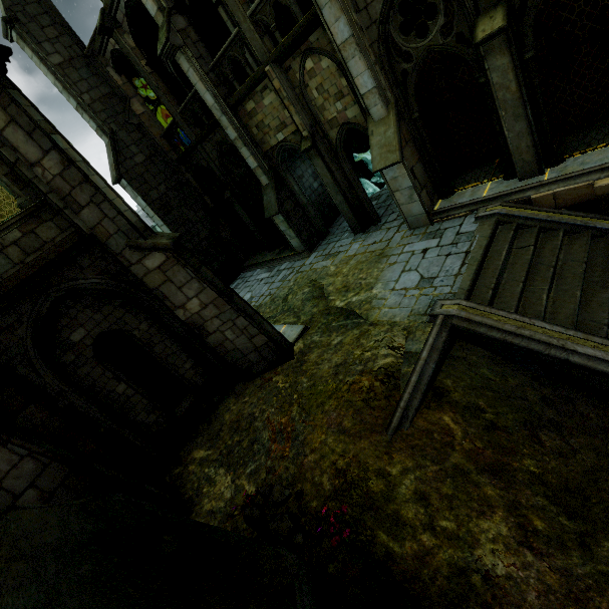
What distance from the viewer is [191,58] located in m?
11.6

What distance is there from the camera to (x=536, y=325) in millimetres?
6354

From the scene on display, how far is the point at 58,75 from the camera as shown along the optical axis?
13748 millimetres

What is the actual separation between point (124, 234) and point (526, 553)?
28.4ft

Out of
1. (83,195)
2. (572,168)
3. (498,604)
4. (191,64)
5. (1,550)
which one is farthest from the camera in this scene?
(191,64)

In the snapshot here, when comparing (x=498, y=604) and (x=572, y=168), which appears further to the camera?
(x=572, y=168)

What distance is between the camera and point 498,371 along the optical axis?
21.5 ft

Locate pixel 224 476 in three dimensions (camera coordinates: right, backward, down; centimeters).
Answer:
(-170, -673, 363)

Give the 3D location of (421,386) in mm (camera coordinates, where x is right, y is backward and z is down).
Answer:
(2253, -6194, 1590)

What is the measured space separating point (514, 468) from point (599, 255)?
5.46 m

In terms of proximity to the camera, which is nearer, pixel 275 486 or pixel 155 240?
pixel 275 486

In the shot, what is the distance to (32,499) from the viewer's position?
4.87 meters

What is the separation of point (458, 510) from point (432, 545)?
0.61 m

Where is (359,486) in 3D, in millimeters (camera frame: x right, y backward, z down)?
(858, -4994, 2834)

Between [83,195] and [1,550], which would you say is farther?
[83,195]

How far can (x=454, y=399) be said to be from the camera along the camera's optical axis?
611 cm

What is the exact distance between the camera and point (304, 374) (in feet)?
26.1

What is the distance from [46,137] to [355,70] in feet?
25.1

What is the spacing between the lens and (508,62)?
7.33m

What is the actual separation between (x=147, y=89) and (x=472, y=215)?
5148cm

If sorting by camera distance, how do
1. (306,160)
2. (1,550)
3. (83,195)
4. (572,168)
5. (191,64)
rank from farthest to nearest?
(306,160), (191,64), (572,168), (83,195), (1,550)

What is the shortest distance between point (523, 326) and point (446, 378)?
181 centimetres

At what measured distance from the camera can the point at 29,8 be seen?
13.2m
